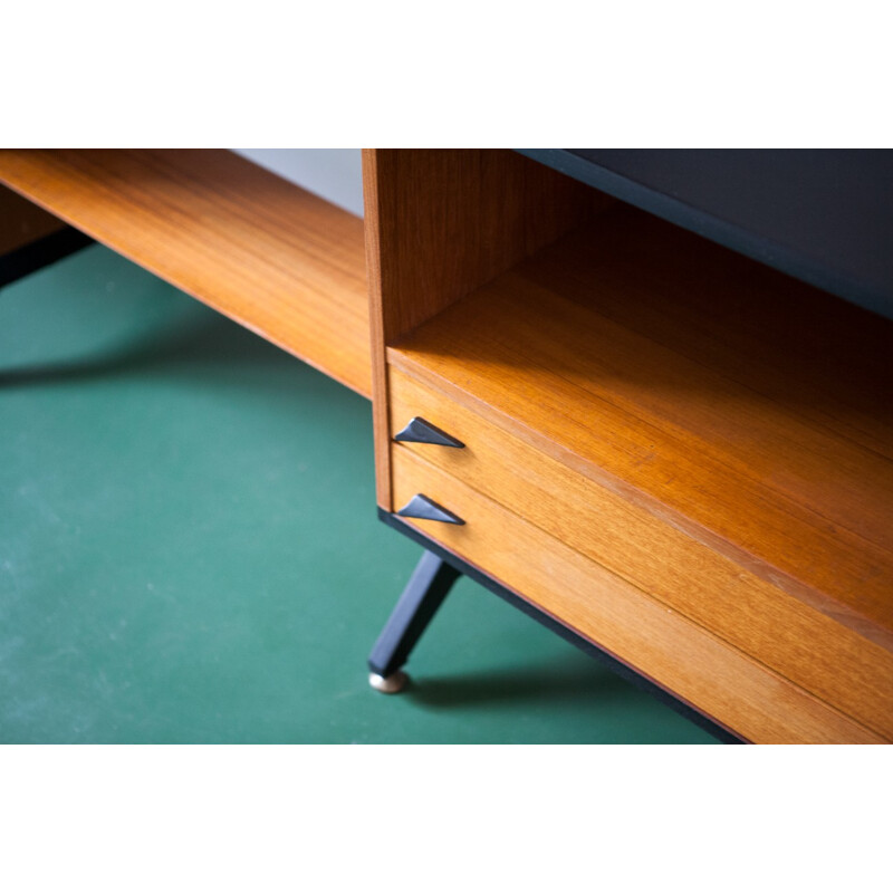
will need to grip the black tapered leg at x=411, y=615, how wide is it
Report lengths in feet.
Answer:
0.1 feet
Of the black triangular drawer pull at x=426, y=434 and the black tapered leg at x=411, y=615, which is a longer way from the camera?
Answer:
the black tapered leg
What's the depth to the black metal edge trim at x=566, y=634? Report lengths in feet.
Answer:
4.7 feet
